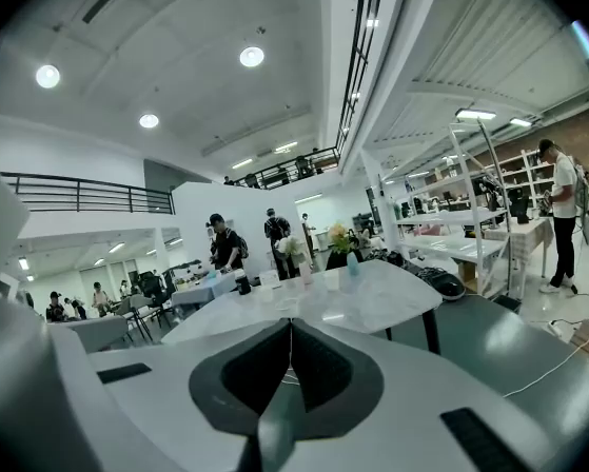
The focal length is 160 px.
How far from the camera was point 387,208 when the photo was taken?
9.693 feet

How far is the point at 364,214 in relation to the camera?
5.636m

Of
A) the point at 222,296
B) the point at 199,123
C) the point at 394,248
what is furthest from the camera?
the point at 199,123

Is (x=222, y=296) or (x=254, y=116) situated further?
(x=254, y=116)

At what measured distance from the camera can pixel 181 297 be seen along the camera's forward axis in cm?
156.1

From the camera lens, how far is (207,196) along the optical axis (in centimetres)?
430.0

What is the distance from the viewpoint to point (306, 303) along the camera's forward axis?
0.651 meters

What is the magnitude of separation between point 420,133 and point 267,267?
536.3 cm

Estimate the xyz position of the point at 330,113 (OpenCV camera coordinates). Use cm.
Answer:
(123.8, -422.1, 467.2)

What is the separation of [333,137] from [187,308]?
21.759ft

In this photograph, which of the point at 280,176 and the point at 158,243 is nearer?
the point at 158,243

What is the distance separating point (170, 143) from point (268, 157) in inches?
154.11

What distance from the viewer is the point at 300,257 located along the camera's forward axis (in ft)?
12.712

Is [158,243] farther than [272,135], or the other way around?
[272,135]

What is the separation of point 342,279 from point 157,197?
18.804 ft

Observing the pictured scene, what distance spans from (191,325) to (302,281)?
67.8cm

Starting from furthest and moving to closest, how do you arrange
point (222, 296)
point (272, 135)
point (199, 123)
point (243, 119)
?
point (272, 135) > point (243, 119) > point (199, 123) > point (222, 296)

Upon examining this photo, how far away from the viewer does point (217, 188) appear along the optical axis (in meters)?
4.300

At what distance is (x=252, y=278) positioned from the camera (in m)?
4.149

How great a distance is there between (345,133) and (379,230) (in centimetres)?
352.7

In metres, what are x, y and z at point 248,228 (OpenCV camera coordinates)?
(-1.251, -0.217, 4.198)

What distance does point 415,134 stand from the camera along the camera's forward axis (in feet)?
10.260

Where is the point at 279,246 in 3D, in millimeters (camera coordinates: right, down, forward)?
(-85, 58, 910)
